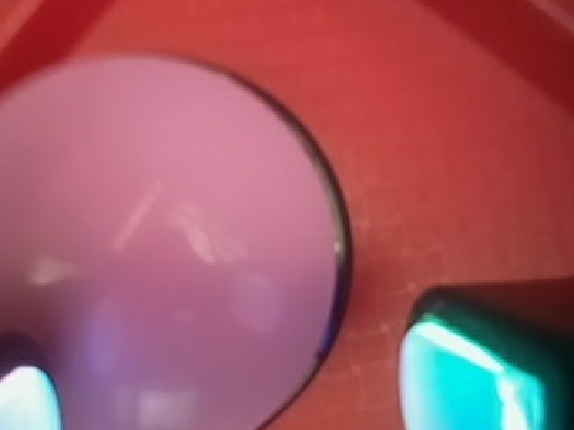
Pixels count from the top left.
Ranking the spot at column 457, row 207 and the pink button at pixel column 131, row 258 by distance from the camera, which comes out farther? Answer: spot at column 457, row 207
